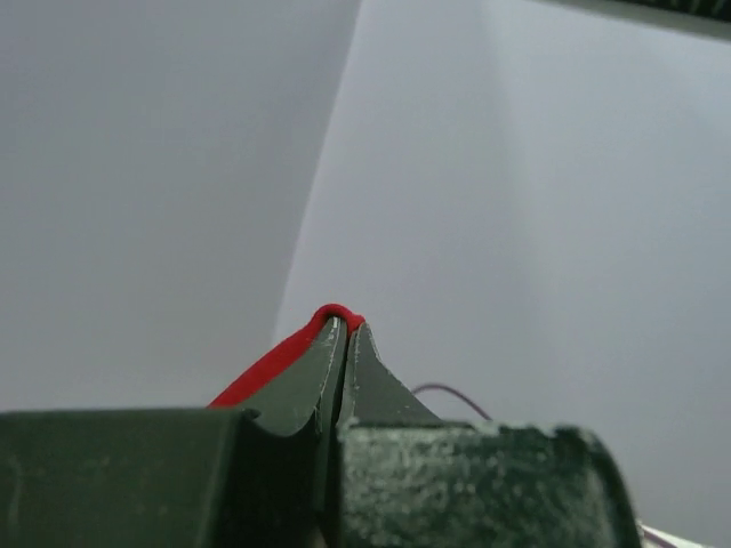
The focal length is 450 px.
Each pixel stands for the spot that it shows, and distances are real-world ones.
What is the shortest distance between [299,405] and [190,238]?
0.702 m

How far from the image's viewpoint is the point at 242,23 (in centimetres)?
62.6

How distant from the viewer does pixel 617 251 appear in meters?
0.592

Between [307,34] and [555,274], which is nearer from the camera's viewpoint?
[555,274]

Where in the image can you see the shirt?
(299, 344)

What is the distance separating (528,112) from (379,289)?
0.409 m

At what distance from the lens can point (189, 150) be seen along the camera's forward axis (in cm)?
64.7

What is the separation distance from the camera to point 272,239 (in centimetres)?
90.4

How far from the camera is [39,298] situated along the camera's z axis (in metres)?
0.556

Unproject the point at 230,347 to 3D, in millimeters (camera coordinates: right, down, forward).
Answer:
(-281, 145, 948)

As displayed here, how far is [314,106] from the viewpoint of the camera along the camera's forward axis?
830 millimetres

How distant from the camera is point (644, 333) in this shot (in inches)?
23.10

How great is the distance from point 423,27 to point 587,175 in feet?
1.195

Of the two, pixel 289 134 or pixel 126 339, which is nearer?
pixel 126 339

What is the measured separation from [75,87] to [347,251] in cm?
53.5

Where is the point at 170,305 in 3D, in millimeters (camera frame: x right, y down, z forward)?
(-323, 44, 751)

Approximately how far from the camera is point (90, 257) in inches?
23.31

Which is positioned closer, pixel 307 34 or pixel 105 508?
pixel 105 508
